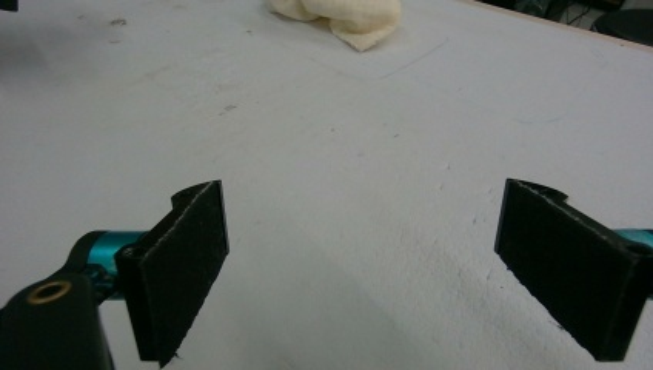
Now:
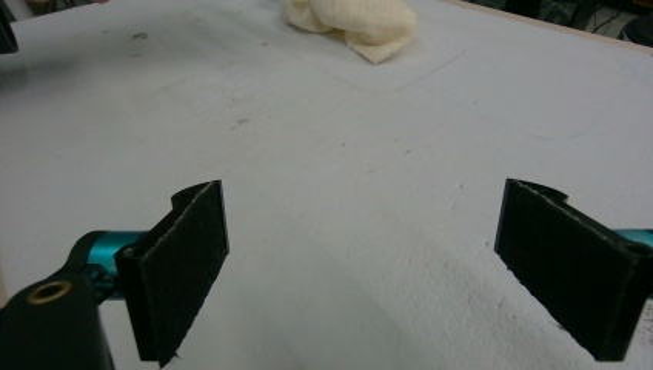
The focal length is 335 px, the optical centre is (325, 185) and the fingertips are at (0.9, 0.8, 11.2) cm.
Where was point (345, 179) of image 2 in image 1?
[336, 162]
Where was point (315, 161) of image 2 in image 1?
[304, 145]
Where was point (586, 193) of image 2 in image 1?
[564, 172]
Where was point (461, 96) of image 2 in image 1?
[445, 83]
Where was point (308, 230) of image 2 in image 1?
[300, 212]
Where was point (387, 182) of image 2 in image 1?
[377, 165]
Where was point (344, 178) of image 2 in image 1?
[334, 161]
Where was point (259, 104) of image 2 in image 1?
[246, 90]
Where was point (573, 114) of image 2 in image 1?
[552, 100]
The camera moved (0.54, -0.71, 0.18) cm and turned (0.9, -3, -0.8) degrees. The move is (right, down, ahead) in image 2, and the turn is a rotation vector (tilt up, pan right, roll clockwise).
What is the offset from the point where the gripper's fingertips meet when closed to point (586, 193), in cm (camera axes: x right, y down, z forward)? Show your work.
Match in image 1: (564, 172)
Lens distortion: small, but the shift is too small to rely on once the turn is undone
Estimated depth ~ 19.6 cm
Right of the camera = (x - centre x) * depth / focal length = (586 - 325) * 19.6 / 335 = 15.3 cm
Down from the camera = (y - centre y) * depth / focal length = (193 - 185) * 19.6 / 335 = 0.5 cm
Offset = (right, down, depth) - fingertips = (15.3, 0.5, 19.6) - (0.9, 0.8, 11.2) = (14.4, -0.3, 8.4) cm
Is that point where the fingertips would close? no
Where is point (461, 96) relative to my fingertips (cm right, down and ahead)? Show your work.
Match in image 1: (445, 83)
Lens distortion: small
With the camera's turn undone = (445, 83) rotated by (-0.9, 3, 0.8) degrees = (466, 89)
Shift in y = 89 - 96 = -7 px, too small to triangulate
Estimated depth ~ 27.4 cm
Right of the camera = (x - centre x) * depth / focal length = (461 - 325) * 27.4 / 335 = 11.1 cm
Down from the camera = (y - centre y) * depth / focal length = (96 - 185) * 27.4 / 335 = -7.3 cm
Offset = (right, down, depth) - fingertips = (11.1, -7.3, 27.4) - (0.9, 0.8, 11.2) = (10.2, -8.1, 16.2) cm
Is that point where the fingertips would close? no
